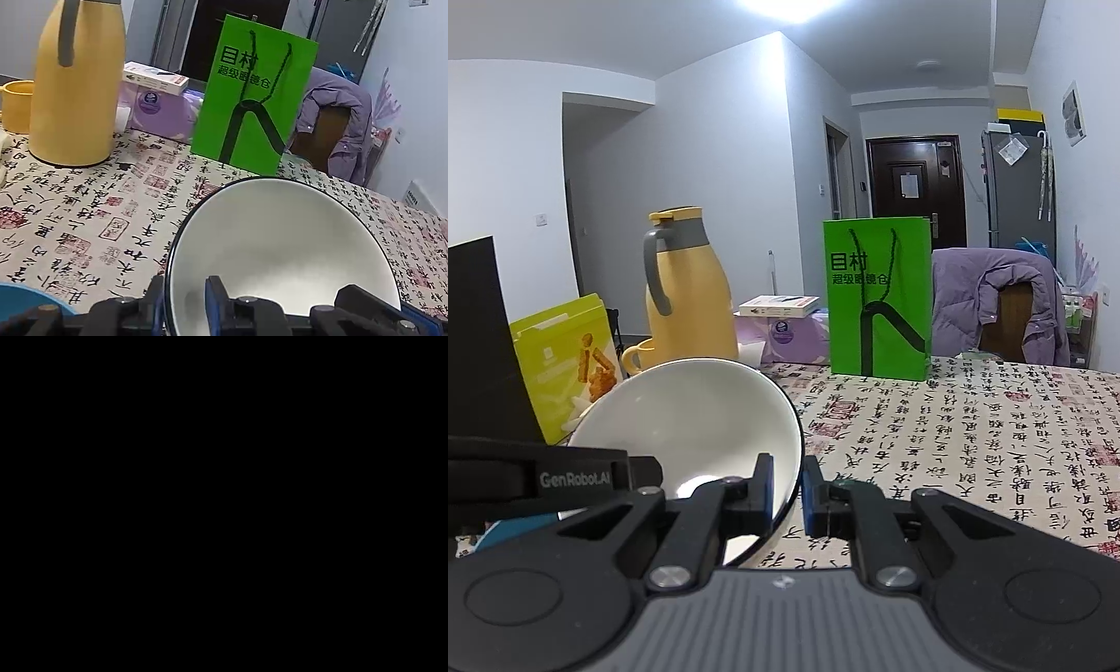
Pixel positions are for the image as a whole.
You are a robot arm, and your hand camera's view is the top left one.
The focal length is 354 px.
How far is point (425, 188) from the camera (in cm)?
144.0
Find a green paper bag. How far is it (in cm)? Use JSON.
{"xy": [253, 95], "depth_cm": 62.3}
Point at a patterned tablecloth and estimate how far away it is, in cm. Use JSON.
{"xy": [76, 213], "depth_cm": 44.1}
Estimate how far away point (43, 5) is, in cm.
262.0
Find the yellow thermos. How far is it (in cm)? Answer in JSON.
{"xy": [79, 72], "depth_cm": 45.9}
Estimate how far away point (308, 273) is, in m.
0.18
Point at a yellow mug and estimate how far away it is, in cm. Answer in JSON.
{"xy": [10, 112], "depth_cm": 57.9}
